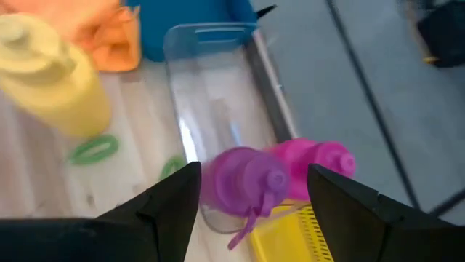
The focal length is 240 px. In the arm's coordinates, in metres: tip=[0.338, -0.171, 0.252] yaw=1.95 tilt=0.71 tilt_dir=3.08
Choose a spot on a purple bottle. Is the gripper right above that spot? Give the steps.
Purple bottle: at (245, 175)
Where the gripper would land: (177, 189)
Offset right in the picture ≈ 0.032 m
Offset up in the picture ≈ 0.007 m
Picture right, in the arm's axes = (cos(yaw), sin(yaw)) = (cos(1.95), sin(1.95)) = (-0.370, 0.929)
Picture up, in the arm's axes = (-sin(yaw), cos(yaw)) = (-0.929, -0.370)
Move = offset right · picture right + offset up · picture up = 0.032 · (-0.370, 0.929) + 0.007 · (-0.929, -0.370) = (-0.018, 0.027) m
Target = tip + move = (0.338, -0.171) + (-0.018, 0.027) = (0.320, -0.144) m
Length of the move = √((-0.018)² + 0.027²) = 0.032 m
Lined up (within 0.02 m)? 0.032 ≥ 0.02, so no
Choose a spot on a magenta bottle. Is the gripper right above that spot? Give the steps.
Magenta bottle: at (301, 152)
Where the gripper would land: (177, 189)
Offset right in the picture ≈ 0.114 m
Offset up in the picture ≈ 0.037 m
Picture right, in the arm's axes = (cos(yaw), sin(yaw)) = (cos(1.95), sin(1.95)) = (-0.370, 0.929)
Picture up, in the arm's axes = (-sin(yaw), cos(yaw)) = (-0.929, -0.370)
Move = offset right · picture right + offset up · picture up = 0.114 · (-0.370, 0.929) + 0.037 · (-0.929, -0.370) = (-0.077, 0.092) m
Target = tip + move = (0.338, -0.171) + (-0.077, 0.092) = (0.261, -0.079) m
Length of the move = √((-0.077)² + 0.092²) = 0.120 m
Lined up (within 0.02 m)? 0.120 ≥ 0.02, so no
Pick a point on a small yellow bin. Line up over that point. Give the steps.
Small yellow bin: at (288, 239)
Where the gripper would land: (177, 189)
Offset right in the picture ≈ 0.185 m
Offset up in the picture ≈ -0.078 m
Picture right, in the arm's axes = (cos(yaw), sin(yaw)) = (cos(1.95), sin(1.95)) = (-0.370, 0.929)
Picture up, in the arm's axes = (-sin(yaw), cos(yaw)) = (-0.929, -0.370)
Move = offset right · picture right + offset up · picture up = 0.185 · (-0.370, 0.929) + (-0.078) · (-0.929, -0.370) = (0.004, 0.201) m
Target = tip + move = (0.338, -0.171) + (0.004, 0.201) = (0.342, 0.030) m
Length of the move = √(0.004² + 0.201²) = 0.201 m
Lined up before moving (within 0.02 m)? 0.201 ≥ 0.02, so no
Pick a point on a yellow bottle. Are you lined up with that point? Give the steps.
Yellow bottle: at (49, 77)
Where the gripper would land: (177, 189)
Offset right in the picture ≈ -0.124 m
Offset up in the picture ≈ 0.075 m
Picture right, in the arm's axes = (cos(yaw), sin(yaw)) = (cos(1.95), sin(1.95)) = (-0.370, 0.929)
Picture up, in the arm's axes = (-sin(yaw), cos(yaw)) = (-0.929, -0.370)
Move = offset right · picture right + offset up · picture up = -0.124 · (-0.370, 0.929) + 0.075 · (-0.929, -0.370) = (-0.024, -0.143) m
Target = tip + move = (0.338, -0.171) + (-0.024, -0.143) = (0.314, -0.314) m
Length of the move = √((-0.024)² + (-0.143)²) = 0.145 m
Lined up (within 0.02 m)? 0.145 ≥ 0.02, so no
